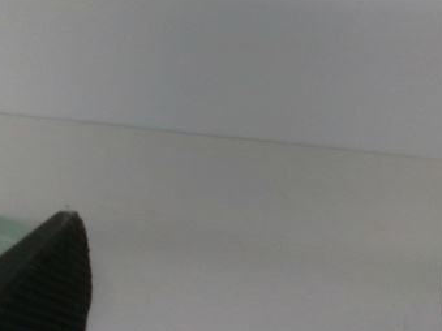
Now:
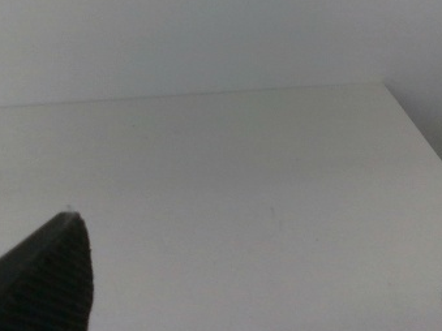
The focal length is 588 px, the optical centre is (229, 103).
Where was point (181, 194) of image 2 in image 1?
[316, 289]
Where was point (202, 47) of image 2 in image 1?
[352, 116]
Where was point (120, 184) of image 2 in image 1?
[258, 261]
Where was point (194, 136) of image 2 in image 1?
[332, 213]
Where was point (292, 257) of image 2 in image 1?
out of view
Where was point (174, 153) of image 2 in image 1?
[311, 231]
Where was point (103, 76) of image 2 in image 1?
[251, 126]
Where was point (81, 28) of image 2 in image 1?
[239, 81]
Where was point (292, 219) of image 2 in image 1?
out of view
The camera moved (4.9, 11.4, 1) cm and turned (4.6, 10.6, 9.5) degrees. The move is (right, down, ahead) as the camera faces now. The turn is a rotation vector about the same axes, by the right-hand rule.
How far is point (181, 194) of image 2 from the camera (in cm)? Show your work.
Same point in image 1: (316, 289)
Lens distortion: small
Corrected for the turn = (316, 289) rotated by (-4.6, -10.6, -9.5) degrees = (242, 331)
Shift in y = 331 - 194 = 137 px
Pixels from centre = 331 - 103 = 228 px
Depth = (focal length × move down - pixels from centre × move ahead) / shift = (588 × 11.4 - 228 × 1) / 137 = (6703.2 - 228) / 137 = 6475.2 / 137 = 47.3 cm
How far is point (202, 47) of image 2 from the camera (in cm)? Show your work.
Same point in image 1: (352, 116)
Lens distortion: small
Corrected for the turn = (352, 116) rotated by (-4.6, -10.6, -9.5) degrees = (246, 151)
Shift in y = 151 - 47 = 104 px
Pixels from centre = 151 - 103 = 48 px
Depth = (focal length × move down - pixels from centre × move ahead) / shift = (588 × 11.4 - 48 × 1) / 104 = (6703.2 - 48) / 104 = 6655.2 / 104 = 64.0 cm
